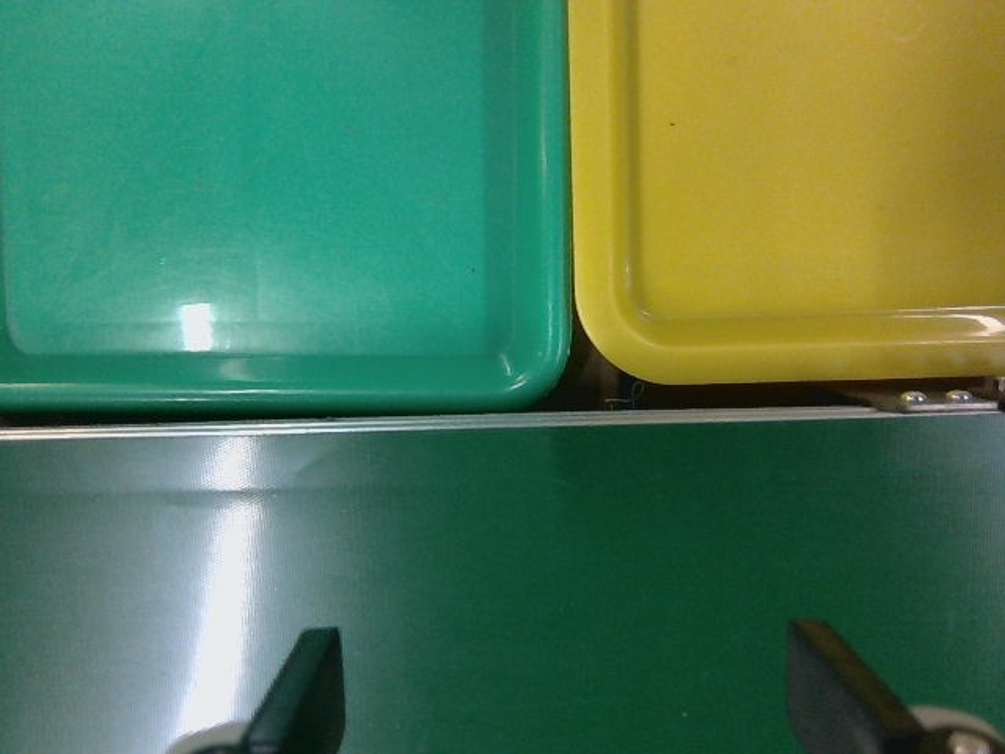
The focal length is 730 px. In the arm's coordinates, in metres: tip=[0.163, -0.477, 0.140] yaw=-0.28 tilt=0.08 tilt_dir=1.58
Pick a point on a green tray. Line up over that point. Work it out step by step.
Green tray: at (274, 204)
Where the gripper would land: (548, 548)
Offset right in the image ≈ -0.107 m
Offset up in the image ≈ 0.124 m
Image right, in the arm's axes = (cos(yaw), sin(yaw)) = (cos(-0.28), sin(-0.28)) = (0.961, -0.276)
Image up, in the arm's axes = (-sin(yaw), cos(yaw)) = (0.276, 0.961)
Move = offset right · image right + offset up · image up = -0.107 · (0.961, -0.276) + 0.124 · (0.276, 0.961) = (-0.069, 0.149) m
Target = tip + move = (0.163, -0.477) + (-0.069, 0.149) = (0.094, -0.328) m
Distance to move = √((-0.069)² + 0.149²) = 0.164 m
Lined up before moving (within 0.02 m)? 0.164 ≥ 0.02, so no
